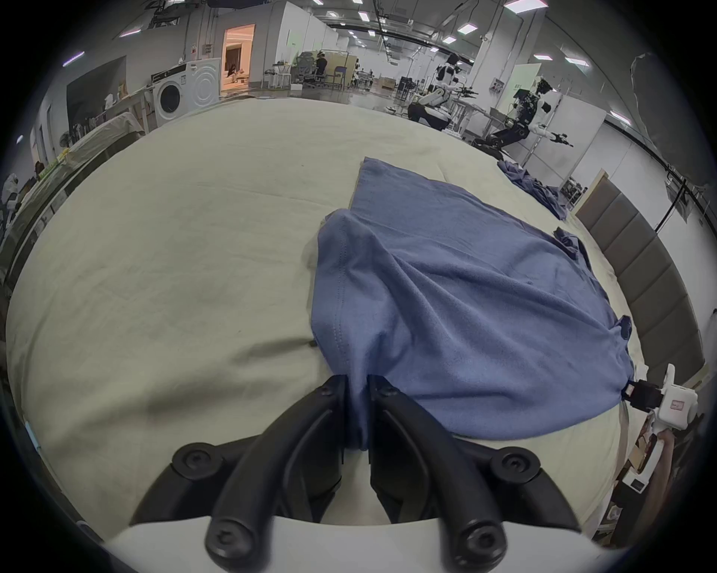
Operator: Along the viewing direction, how far away is the point at column 402, row 379? Measure in inches.
Robot: 4.5 inches.
Operator: If you measured from the camera, would the point at column 493, row 413 or the point at column 474, row 185 be closer?
Robot: The point at column 493, row 413.
Operator: please estimate depth for the point at column 425, row 378
Measure in inches.
Robot: 4.5 inches.
Operator: Is the point at column 249, row 152 more than 20 inches from where the picture was taken?
Robot: No.
Operator: Compared with the point at column 347, row 101, is the point at column 248, row 364 farther from the camera?
Robot: No.
